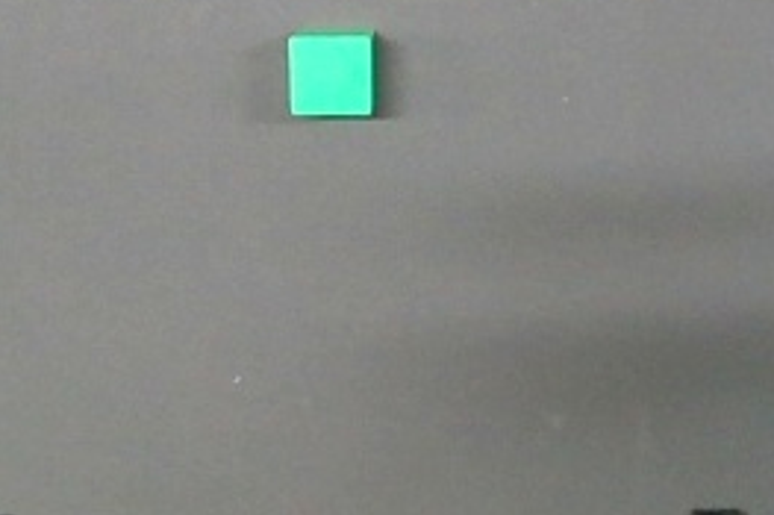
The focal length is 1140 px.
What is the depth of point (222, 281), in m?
0.556
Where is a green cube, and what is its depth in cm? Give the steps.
Pixel: (334, 63)
Opposite edges: (289, 73), (375, 73)
Size in the image = 375 - 289 = 86 px
True size ≈ 3.8 cm
Depth = focal length · true size / size in the image = 1140 · 3.8 / 86 = 50.4 cm
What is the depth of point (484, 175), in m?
0.545
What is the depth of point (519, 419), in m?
0.569
